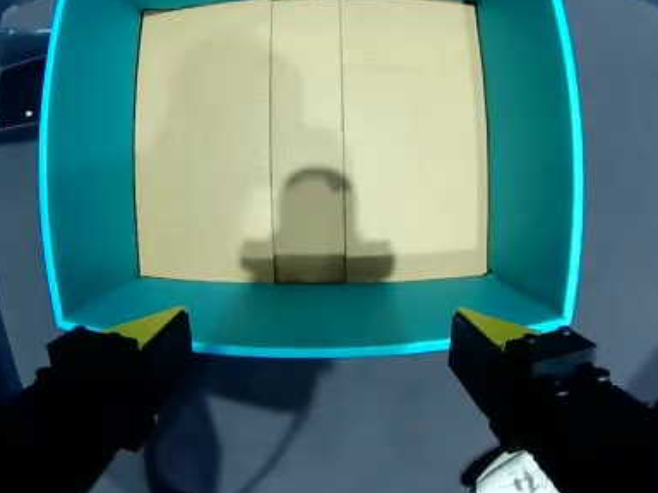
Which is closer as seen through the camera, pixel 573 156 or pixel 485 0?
pixel 573 156

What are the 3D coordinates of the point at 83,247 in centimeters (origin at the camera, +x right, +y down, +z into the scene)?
(-19.7, 0.9, 24.5)

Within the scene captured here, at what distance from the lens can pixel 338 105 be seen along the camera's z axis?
31.5 centimetres

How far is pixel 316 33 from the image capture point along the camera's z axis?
299 mm

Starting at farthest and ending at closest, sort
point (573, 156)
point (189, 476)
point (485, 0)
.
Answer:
point (189, 476) > point (485, 0) > point (573, 156)

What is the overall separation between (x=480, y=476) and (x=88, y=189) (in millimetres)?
559

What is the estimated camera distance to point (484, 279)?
32.9 cm

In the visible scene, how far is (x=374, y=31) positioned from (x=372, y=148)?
0.378 ft

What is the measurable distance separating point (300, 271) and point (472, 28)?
0.300m

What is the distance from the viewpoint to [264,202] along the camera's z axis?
0.331 meters

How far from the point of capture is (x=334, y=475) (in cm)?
39.8

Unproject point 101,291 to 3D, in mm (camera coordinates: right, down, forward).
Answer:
(-196, 47, 271)

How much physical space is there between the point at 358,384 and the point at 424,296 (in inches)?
5.48

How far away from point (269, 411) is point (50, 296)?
301 mm

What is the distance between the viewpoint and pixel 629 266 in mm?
356

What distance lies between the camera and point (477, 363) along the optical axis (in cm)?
9.1

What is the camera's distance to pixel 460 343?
0.342 ft

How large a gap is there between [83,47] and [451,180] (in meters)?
0.353

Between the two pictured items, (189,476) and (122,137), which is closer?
(122,137)

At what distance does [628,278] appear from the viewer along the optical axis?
35.9 cm

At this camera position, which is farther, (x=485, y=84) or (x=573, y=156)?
(x=485, y=84)

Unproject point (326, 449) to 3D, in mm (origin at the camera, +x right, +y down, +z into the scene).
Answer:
(-4, 247, 388)

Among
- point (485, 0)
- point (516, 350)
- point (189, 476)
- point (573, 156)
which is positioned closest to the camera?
point (516, 350)
